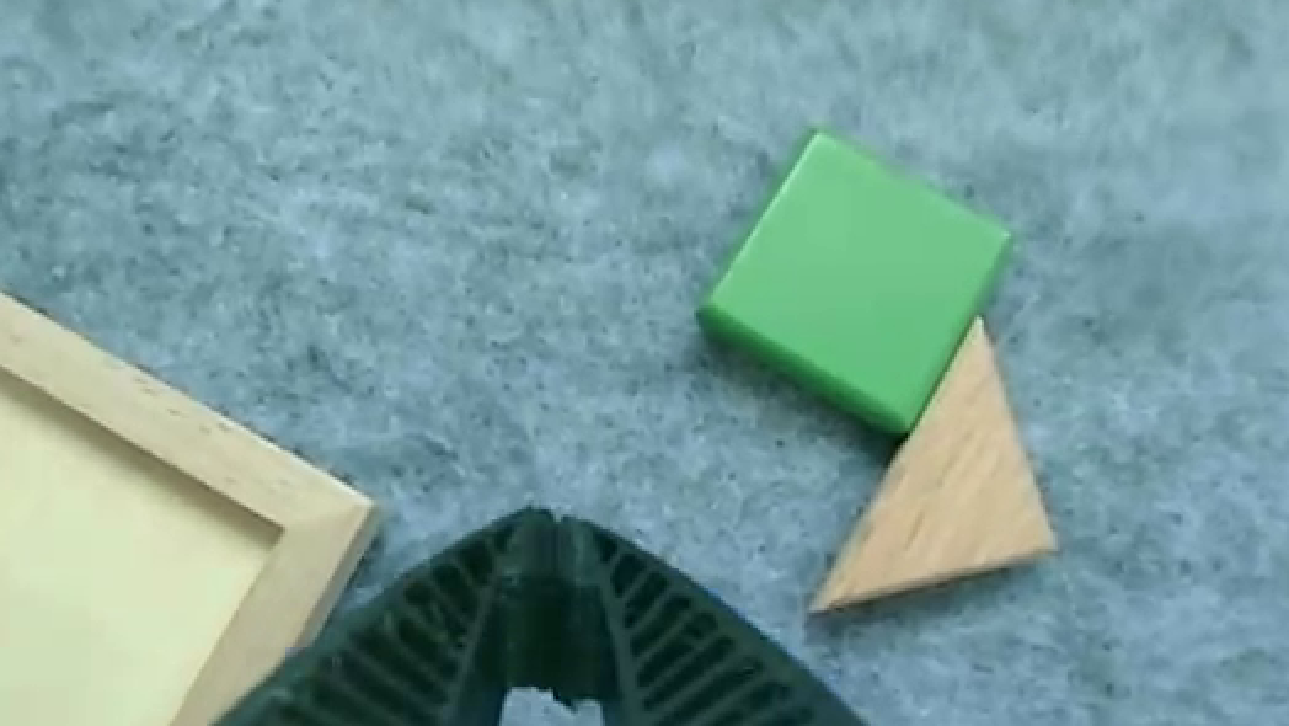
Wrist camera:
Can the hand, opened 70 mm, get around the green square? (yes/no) Yes
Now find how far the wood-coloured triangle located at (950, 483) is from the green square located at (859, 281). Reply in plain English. The Euclidean distance from the green square to the wood-coloured triangle measures 32 mm.
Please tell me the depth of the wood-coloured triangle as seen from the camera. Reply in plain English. The camera sees the wood-coloured triangle at a depth of 156 mm.
